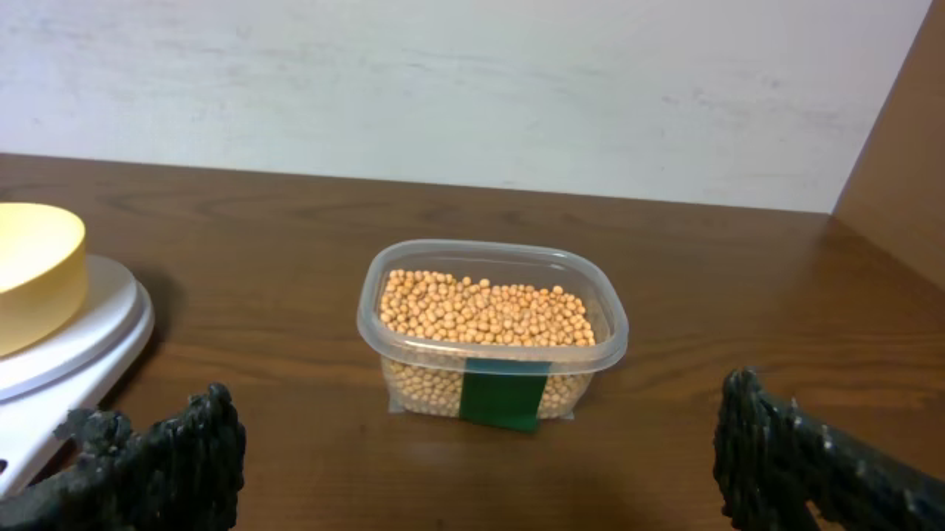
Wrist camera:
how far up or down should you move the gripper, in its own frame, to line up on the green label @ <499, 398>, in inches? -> Go 4.6 in down.
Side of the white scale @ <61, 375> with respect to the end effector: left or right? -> That's left.
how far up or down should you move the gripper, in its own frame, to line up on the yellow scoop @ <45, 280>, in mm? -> Shift 45 mm down.
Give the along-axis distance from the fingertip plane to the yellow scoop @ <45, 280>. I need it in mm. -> Estimated 156 mm.
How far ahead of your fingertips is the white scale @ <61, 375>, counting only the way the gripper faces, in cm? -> 14.2 cm more.
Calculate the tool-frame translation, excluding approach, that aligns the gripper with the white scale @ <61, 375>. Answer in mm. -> Move 229 mm left and 97 mm down.
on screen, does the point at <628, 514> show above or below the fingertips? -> The point at <628, 514> appears below the fingertips in the picture.
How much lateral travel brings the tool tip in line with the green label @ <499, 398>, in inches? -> It's 0.7 in right.
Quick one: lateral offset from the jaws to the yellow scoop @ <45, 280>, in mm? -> Around 230 mm left.
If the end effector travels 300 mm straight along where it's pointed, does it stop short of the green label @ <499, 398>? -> No
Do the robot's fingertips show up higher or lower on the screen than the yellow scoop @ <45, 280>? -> In the image, the robot's fingertips appear lower than the yellow scoop @ <45, 280>.
